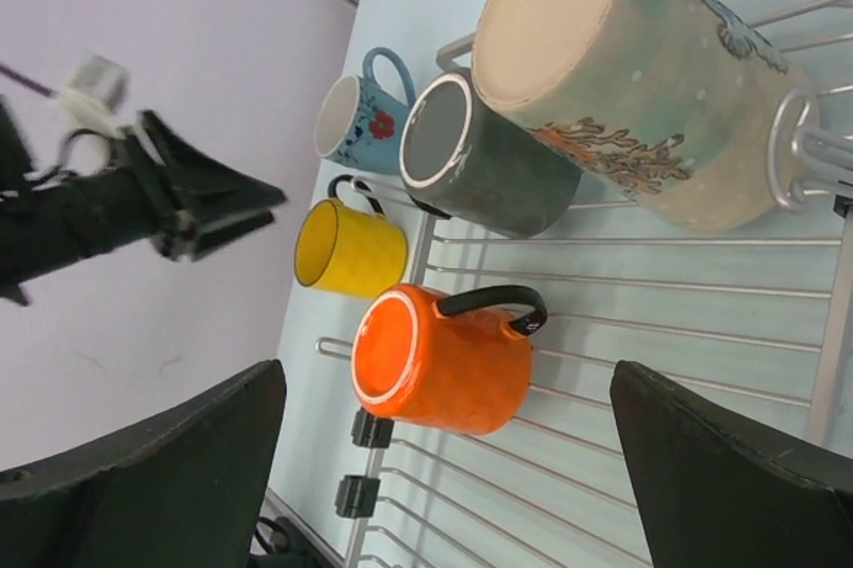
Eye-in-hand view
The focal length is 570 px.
<question>If the yellow mug at pixel [350, 252] and the beige mug at pixel [628, 70] got mixed up and traded places, where would the yellow mug at pixel [350, 252] sit relative to the beige mug at pixel [628, 70] afterward, right or left?</question>
<answer>right</answer>
<question>If the beige mug at pixel [628, 70] slid into the dark grey mug at pixel [469, 165], which way would the dark grey mug at pixel [469, 165] get knocked from the camera's view, right or left?</question>
<answer>left</answer>
<question>Sweeping your gaze up the frame from its lower edge, which would you notice first, the yellow mug at pixel [350, 252] or the beige mug at pixel [628, 70]?</question>
<answer>the yellow mug</answer>
